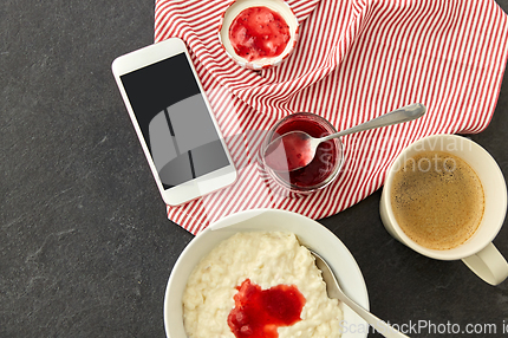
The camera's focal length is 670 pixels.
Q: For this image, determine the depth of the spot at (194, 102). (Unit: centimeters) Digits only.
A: 57.1
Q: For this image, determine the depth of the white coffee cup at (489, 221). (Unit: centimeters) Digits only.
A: 51.9
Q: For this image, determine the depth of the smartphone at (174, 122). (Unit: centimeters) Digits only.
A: 56.5
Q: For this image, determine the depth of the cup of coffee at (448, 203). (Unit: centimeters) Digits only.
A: 53.8
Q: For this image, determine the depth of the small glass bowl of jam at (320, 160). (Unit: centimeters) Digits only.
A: 55.5
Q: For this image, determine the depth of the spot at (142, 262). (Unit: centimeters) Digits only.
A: 57.4
